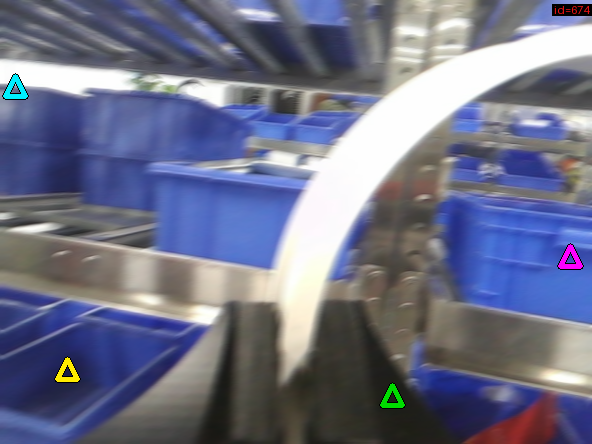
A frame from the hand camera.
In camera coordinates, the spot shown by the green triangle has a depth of 0.080 m.
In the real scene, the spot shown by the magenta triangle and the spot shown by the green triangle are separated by 0.706 m, point to point.
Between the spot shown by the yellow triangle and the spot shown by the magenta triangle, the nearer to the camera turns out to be the spot shown by the magenta triangle.
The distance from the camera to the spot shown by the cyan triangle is 1.218 m.
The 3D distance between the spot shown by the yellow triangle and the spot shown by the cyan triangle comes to 0.903 m.
